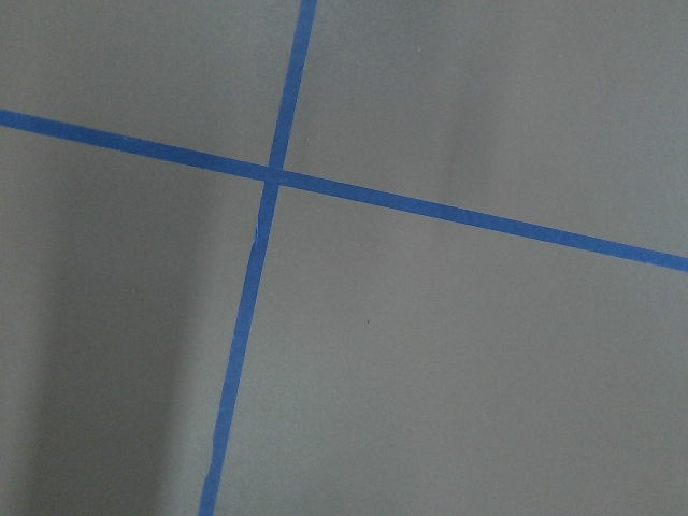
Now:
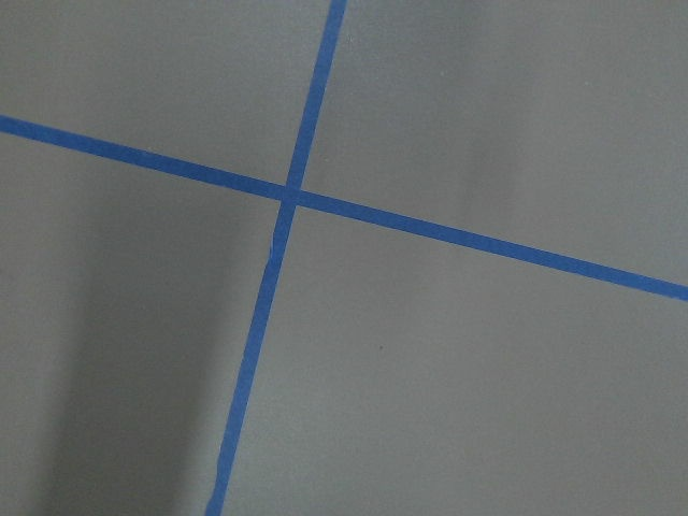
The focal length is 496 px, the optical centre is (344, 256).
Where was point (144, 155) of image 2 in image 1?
[125, 140]
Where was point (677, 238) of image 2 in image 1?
[650, 205]
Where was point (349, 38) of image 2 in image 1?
[326, 16]
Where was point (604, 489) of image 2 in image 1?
[585, 448]
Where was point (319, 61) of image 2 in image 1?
[297, 40]
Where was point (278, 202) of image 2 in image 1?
[262, 183]
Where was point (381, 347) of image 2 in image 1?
[367, 321]
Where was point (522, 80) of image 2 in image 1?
[498, 54]
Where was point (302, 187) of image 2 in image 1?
[285, 167]
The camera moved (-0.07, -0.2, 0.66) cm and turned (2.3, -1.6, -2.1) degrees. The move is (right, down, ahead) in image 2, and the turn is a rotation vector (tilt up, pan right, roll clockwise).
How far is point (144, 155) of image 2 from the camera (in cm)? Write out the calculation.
Match in image 1: (125, 140)
Lens distortion: small
With the camera's turn undone = (125, 140) rotated by (-2.3, 1.6, 2.1) degrees = (147, 155)
Parallax in x = 147 - 144 = 3 px, too small to triangulate
Estimated depth ~ 31.7 cm
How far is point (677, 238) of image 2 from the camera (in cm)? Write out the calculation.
Match in image 1: (650, 205)
Lens distortion: small
With the camera's turn undone = (650, 205) rotated by (-2.3, 1.6, 2.1) degrees = (670, 236)
Parallax in x = 670 - 677 = -7 px, too small to triangulate
Estimated depth ~ 35.5 cm
